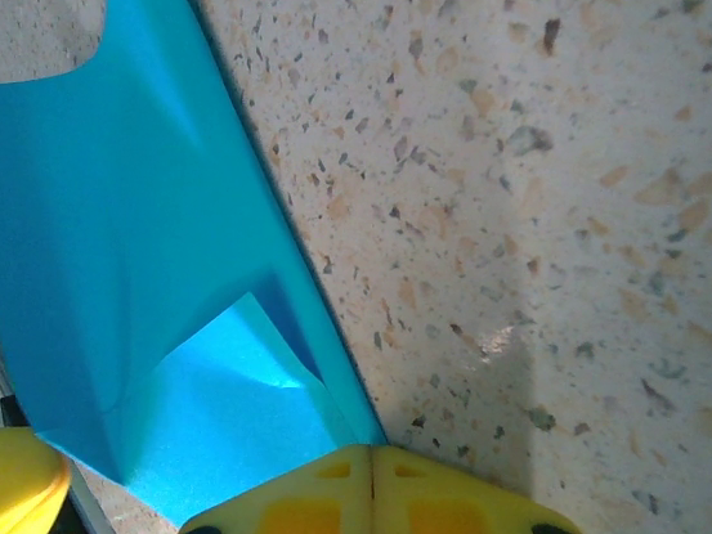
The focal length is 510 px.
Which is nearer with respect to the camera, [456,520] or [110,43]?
[456,520]

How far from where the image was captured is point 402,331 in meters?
0.083

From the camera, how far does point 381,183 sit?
81mm

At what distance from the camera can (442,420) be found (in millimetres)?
80

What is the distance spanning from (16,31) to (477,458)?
0.252m

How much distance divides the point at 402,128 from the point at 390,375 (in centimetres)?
4.1

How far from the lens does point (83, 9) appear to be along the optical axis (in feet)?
0.526

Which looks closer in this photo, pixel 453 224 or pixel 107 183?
pixel 453 224

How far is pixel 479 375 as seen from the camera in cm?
7.3

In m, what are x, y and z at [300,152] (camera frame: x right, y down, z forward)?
(-0.010, -0.021, 0.095)

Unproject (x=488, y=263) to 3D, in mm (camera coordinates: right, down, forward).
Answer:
(18, -1, 69)

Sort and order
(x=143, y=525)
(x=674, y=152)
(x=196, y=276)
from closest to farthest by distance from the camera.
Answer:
(x=674, y=152)
(x=196, y=276)
(x=143, y=525)

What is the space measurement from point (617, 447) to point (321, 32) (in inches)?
3.02

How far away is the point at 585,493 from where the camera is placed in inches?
2.52

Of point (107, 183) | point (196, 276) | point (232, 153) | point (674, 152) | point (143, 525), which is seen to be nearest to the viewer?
point (674, 152)

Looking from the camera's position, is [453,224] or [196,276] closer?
[453,224]

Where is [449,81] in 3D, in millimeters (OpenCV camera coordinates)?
(13, -25, 69)

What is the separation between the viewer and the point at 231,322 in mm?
119

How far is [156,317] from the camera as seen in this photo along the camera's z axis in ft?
0.505

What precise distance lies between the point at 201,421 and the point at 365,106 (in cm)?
10.3

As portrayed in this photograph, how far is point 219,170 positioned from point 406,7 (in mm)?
56

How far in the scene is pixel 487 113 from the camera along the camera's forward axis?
66 millimetres
